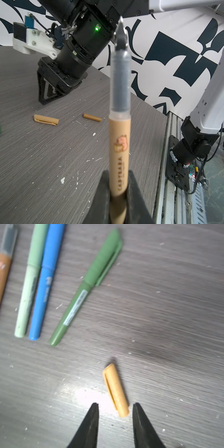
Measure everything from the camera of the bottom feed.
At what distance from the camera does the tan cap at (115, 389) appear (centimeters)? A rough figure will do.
14cm

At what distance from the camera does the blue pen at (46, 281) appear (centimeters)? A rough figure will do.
14cm

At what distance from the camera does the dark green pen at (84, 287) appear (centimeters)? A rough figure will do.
14cm

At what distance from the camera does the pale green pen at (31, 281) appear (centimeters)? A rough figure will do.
15cm

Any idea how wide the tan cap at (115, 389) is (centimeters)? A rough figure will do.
2cm

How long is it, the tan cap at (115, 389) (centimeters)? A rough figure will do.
6cm

